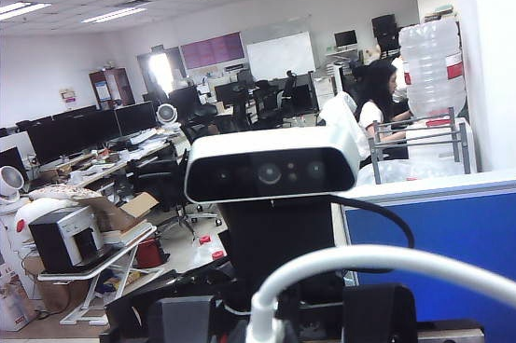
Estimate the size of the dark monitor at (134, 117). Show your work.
Actual size ~ 37.6 cm
Endpoints: (117, 122), (155, 113)
Size in the image = sqrt((155 - 117)**2 + (122 - 113)**2) = 39 px
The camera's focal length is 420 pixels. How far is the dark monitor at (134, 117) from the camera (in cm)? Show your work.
Distance = focal length * actual size / size in the image = 420 * 37.6 / 39 = 404.9 cm
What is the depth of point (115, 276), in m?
2.932
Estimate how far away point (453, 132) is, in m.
1.706
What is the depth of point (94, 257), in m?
2.670
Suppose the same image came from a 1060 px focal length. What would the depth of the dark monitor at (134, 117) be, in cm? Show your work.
Distance = focal length * actual size / size in the image = 1060 * 37.6 / 39 = 1021.9 cm
